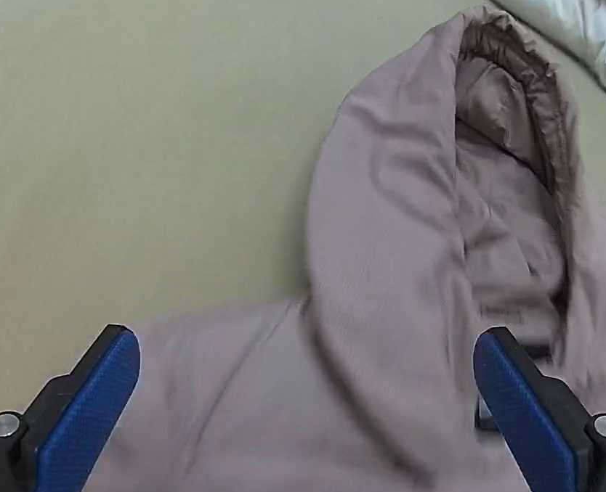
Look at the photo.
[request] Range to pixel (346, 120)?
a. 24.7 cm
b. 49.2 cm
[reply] a
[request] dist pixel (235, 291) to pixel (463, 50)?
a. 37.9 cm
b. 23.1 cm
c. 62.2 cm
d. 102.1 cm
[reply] b
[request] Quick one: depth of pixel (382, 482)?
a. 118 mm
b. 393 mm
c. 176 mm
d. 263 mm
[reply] c
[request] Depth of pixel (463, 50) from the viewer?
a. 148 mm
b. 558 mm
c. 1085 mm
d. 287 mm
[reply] d
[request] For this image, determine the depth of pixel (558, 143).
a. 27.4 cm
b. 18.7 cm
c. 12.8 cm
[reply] a
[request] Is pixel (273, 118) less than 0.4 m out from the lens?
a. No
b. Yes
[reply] b
